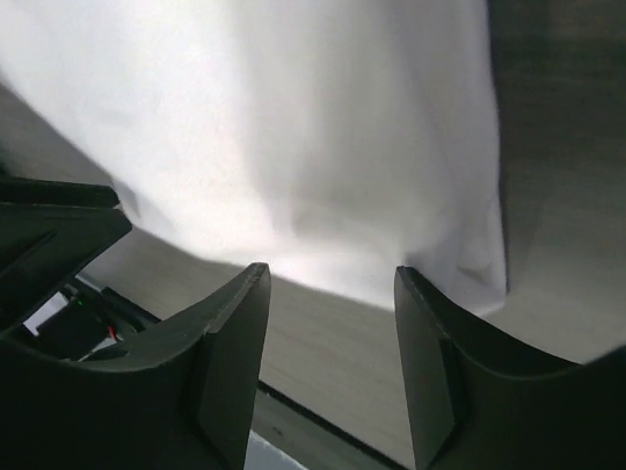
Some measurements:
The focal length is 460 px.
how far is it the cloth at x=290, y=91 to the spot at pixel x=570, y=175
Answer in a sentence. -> The Euclidean distance from the cloth at x=290, y=91 to the spot at pixel x=570, y=175 measures 78mm.
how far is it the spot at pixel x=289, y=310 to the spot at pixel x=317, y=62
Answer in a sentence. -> The Euclidean distance from the spot at pixel x=289, y=310 to the spot at pixel x=317, y=62 measures 181mm.
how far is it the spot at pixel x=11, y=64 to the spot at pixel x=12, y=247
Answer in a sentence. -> The Euclidean distance from the spot at pixel x=11, y=64 to the spot at pixel x=12, y=247 measures 84mm.
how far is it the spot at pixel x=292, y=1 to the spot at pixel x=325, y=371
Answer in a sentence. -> The Euclidean distance from the spot at pixel x=292, y=1 to the spot at pixel x=325, y=371 measures 235mm.
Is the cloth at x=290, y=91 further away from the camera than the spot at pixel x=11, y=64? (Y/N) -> N
